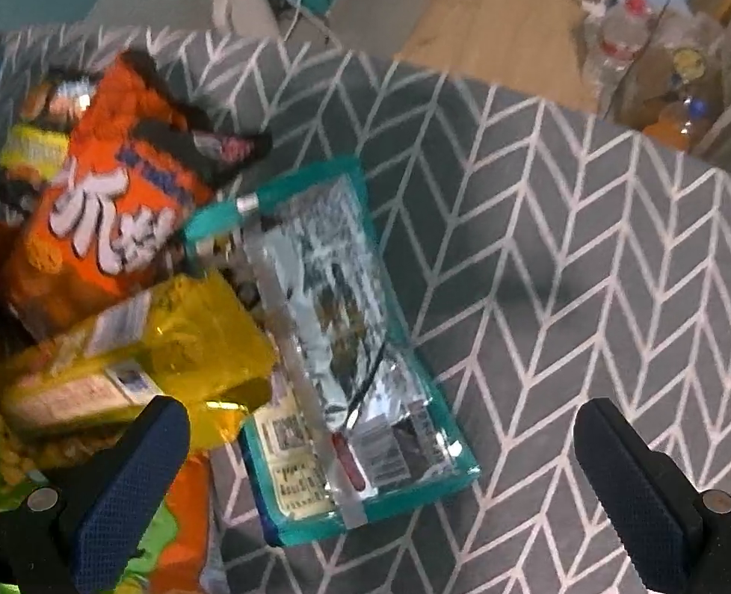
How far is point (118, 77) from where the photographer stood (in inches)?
6.85

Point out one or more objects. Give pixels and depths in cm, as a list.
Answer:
- yellow pack (133, 359): 13.5 cm

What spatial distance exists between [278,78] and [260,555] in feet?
0.792

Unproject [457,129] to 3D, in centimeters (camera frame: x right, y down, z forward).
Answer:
(4.4, -8.1, 21.0)

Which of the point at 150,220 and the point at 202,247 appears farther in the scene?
the point at 202,247

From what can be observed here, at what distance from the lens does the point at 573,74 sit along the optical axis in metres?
0.922

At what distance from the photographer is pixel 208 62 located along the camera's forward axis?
23.4 centimetres

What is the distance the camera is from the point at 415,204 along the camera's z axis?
20.6cm

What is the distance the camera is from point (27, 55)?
0.265 metres

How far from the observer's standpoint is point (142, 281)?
0.572 feet

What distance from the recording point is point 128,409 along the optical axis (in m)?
0.148

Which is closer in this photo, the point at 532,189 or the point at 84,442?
the point at 84,442

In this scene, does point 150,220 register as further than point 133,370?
Yes

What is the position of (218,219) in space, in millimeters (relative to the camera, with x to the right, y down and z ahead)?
(-67, -35, 200)

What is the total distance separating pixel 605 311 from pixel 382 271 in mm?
102

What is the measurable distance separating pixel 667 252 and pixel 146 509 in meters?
0.228

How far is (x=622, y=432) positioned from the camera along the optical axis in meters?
0.084

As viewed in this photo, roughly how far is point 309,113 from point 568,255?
144mm
